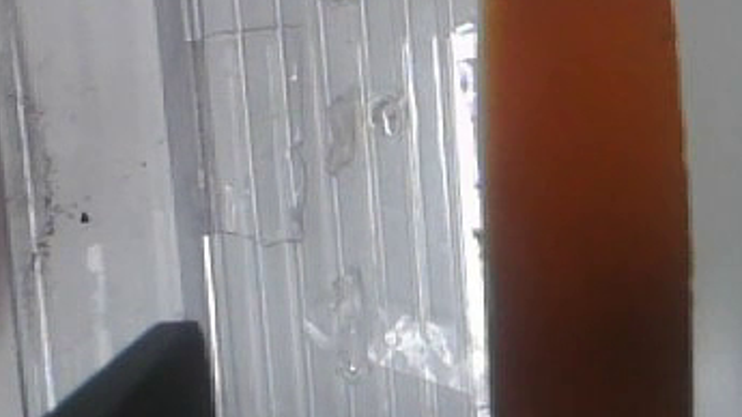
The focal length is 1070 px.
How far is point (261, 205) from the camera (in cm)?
26.6
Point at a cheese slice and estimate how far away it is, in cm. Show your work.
Pixel: (583, 166)
Edge pixels: (489, 282), (688, 274)
Size in the image = sqrt((688 - 489)^2 + (282 - 274)^2) = 199 px
Physical size ≈ 1.9 cm
Depth = focal length * physical size / size in the image = 1070 * 1.9 / 199 = 10.2 cm
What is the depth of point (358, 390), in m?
0.265
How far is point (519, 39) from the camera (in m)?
0.105
